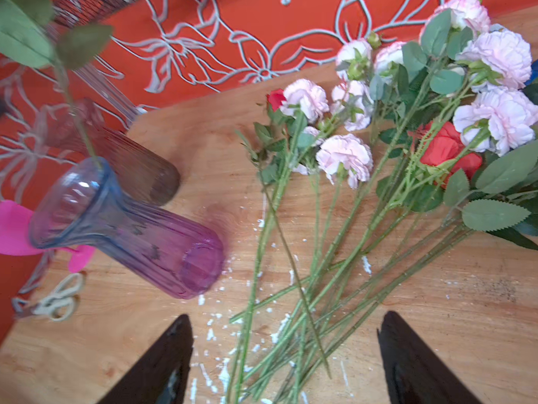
<question>If a laser pointer held at the pink bloom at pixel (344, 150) put its dot on the vase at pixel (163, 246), in which direction across the image was it shining, left or right?</question>
<answer>left</answer>
<question>If the vase were shoved sideways into the pink bloom, which side of the vase would take the hit, right or left, as the camera sees it?</question>
<answer>right</answer>
<question>Which of the pink bloom or the vase sits with a smaller gap to the image's lower border?</question>
<answer>the vase</answer>
